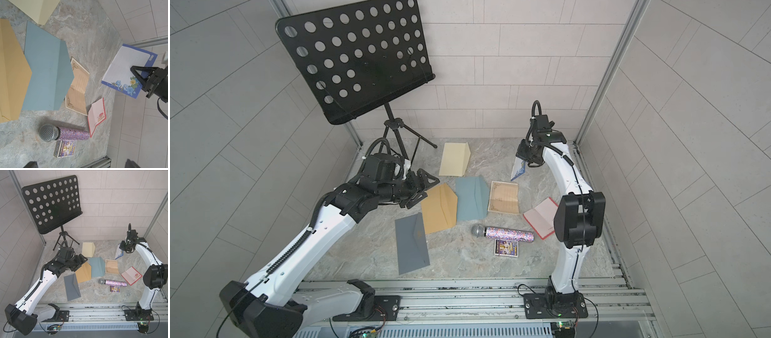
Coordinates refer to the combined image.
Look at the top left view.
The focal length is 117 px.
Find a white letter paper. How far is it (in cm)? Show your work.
Location: (122, 68)
Endpoints: (118, 91), (139, 48)
Apparent size = sqrt((139 - 118)**2 + (91 - 48)**2) = 48 px
Actual size ~ 15.2 cm
Depth = focal length * actual size / apparent size = 117 * 15.2 / 48 = 37.0 cm
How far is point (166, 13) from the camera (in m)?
0.517
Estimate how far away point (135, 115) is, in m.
0.722
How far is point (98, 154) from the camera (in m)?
0.652
